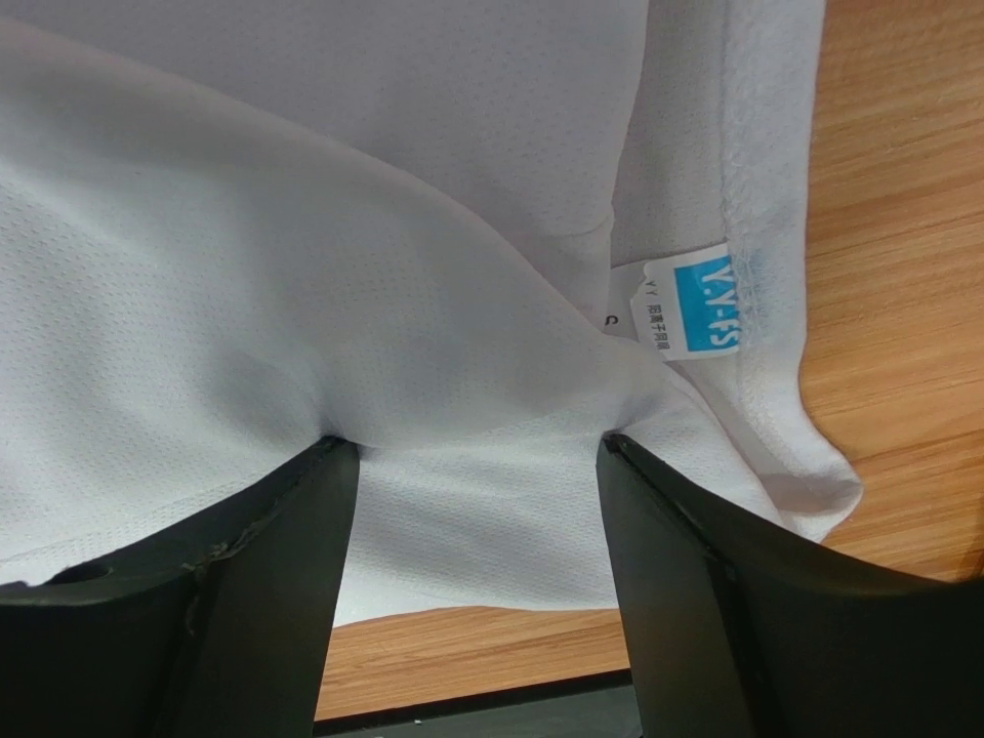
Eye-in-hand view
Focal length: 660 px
Query: How far and in which direction is the blue neck label from the gripper's fingertips? Give it as x, y, z in centimetres using camera axes x forward, y left, z up.
Result: -2.4, -4.5, 2.9
